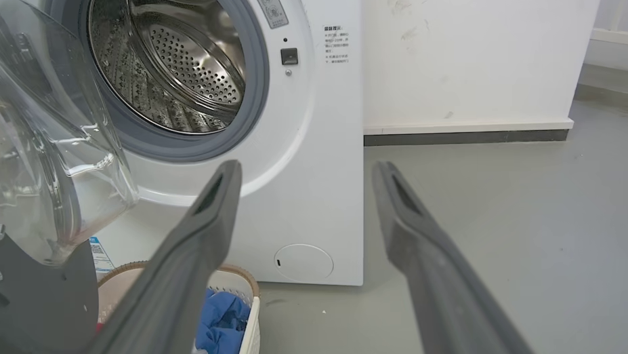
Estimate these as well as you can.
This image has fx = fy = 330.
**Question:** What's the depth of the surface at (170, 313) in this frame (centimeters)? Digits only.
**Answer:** 6.8

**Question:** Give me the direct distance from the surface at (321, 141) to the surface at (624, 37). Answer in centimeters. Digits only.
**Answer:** 148.2

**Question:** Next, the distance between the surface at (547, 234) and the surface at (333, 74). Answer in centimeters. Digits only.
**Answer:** 67.7

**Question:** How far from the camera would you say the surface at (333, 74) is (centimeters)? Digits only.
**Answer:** 43.4

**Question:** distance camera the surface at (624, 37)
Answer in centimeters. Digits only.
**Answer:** 125.0

